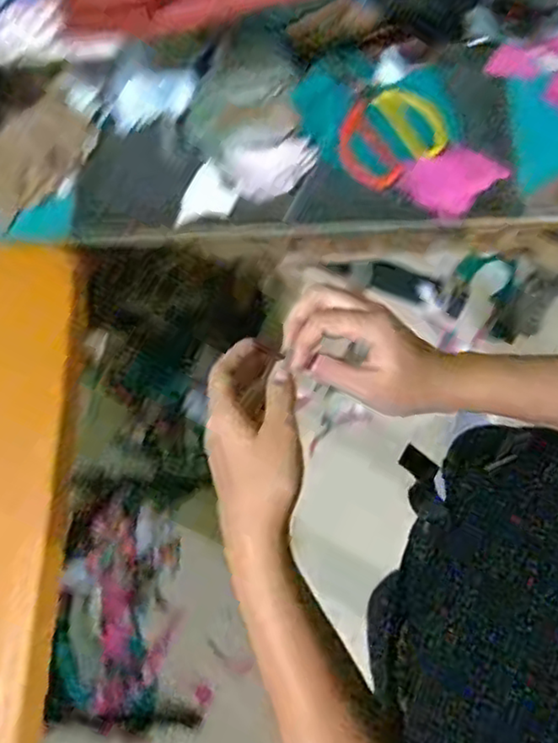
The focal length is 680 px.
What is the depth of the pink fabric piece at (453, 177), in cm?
81.1
